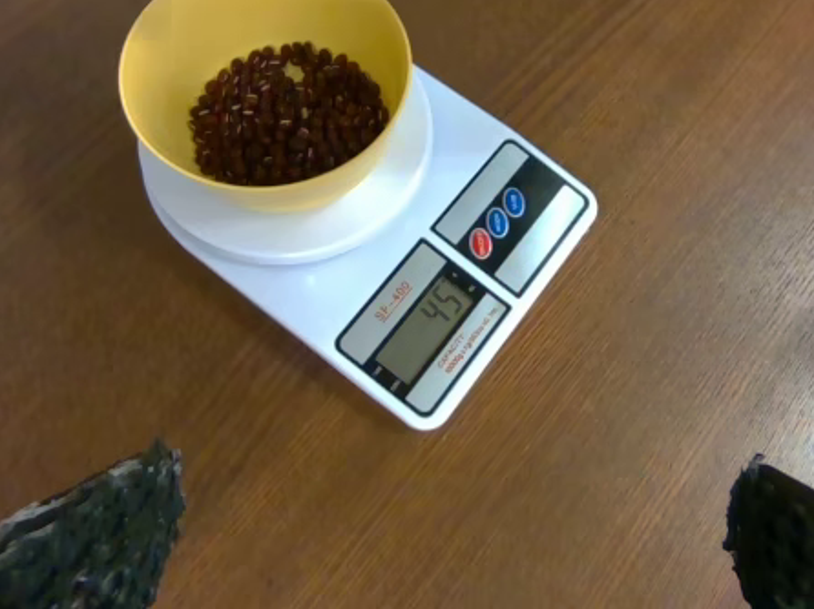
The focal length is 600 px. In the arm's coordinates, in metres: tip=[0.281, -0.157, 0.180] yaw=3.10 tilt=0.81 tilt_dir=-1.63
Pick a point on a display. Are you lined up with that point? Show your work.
Display: pixel (417, 341)
Where the gripper would land if it went straight down: (449, 498)
Error right in the picture: about -0.017 m
Error up in the picture: about 0.069 m
Picture right, in the arm's axes = (cos(yaw), sin(yaw)) = (cos(3.10), sin(3.10)) = (-0.999, 0.042)
Picture up, in the arm's axes = (-sin(yaw), cos(yaw)) = (-0.042, -0.999)
Move = error right * picture right + error up * picture up = -0.017 * (-0.999, 0.042) + 0.069 * (-0.042, -0.999) = (0.014, -0.070) m
New position = tip + move = (0.281, -0.157) + (0.014, -0.070) = (0.295, -0.227) m
Length of the move = sqrt(0.014^2 + (-0.070)^2) = 0.071 m
Lined up (within 0.02 m)? 0.071 >= 0.02, so no
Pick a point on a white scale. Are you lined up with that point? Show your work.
White scale: pixel (400, 274)
Where the gripper would land if it went straight down: (449, 498)
Error right in the picture: about -0.026 m
Error up in the picture: about 0.101 m
Picture right, in the arm's axes = (cos(yaw), sin(yaw)) = (cos(3.10), sin(3.10)) = (-0.999, 0.042)
Picture up, in the arm's axes = (-sin(yaw), cos(yaw)) = (-0.042, -0.999)
Move = error right * picture right + error up * picture up = -0.026 * (-0.999, 0.042) + 0.101 * (-0.042, -0.999) = (0.022, -0.102) m
New position = tip + move = (0.281, -0.157) + (0.022, -0.102) = (0.303, -0.259) m
Length of the move = sqrt(0.022^2 + (-0.102)^2) = 0.104 m
Lined up (within 0.02 m)? 0.104 >= 0.02, so no
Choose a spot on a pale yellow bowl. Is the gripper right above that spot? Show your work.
Pale yellow bowl: pixel (254, 0)
Where the gripper would land if it went straight down: (449, 498)
Error right in the picture: about -0.098 m
Error up in the picture: about 0.219 m
Picture right, in the arm's axes = (cos(yaw), sin(yaw)) = (cos(3.10), sin(3.10)) = (-0.999, 0.042)
Picture up, in the arm's axes = (-sin(yaw), cos(yaw)) = (-0.042, -0.999)
Move = error right * picture right + error up * picture up = -0.098 * (-0.999, 0.042) + 0.219 * (-0.042, -0.999) = (0.089, -0.223) m
New position = tip + move = (0.281, -0.157) + (0.089, -0.223) = (0.370, -0.380) m
Length of the move = sqrt(0.089^2 + (-0.223)^2) = 0.240 m
Lined up (within 0.02 m)? 0.240 >= 0.02, so no
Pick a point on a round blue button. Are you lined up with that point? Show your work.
Round blue button: pixel (513, 199)
Where the gripper would land if it went straight down: (449, 498)
Error right in the picture: about 0.029 m
Error up in the picture: about 0.145 m
Picture right, in the arm's axes = (cos(yaw), sin(yaw)) = (cos(3.10), sin(3.10)) = (-0.999, 0.042)
Picture up, in the arm's axes = (-sin(yaw), cos(yaw)) = (-0.042, -0.999)
Move = error right * picture right + error up * picture up = 0.029 * (-0.999, 0.042) + 0.145 * (-0.042, -0.999) = (-0.035, -0.144) m
New position = tip + move = (0.281, -0.157) + (-0.035, -0.144) = (0.246, -0.301) m
Length of the move = sqrt((-0.035)^2 + (-0.144)^2) = 0.148 m
Lined up (within 0.02 m)? 0.148 >= 0.02, so no
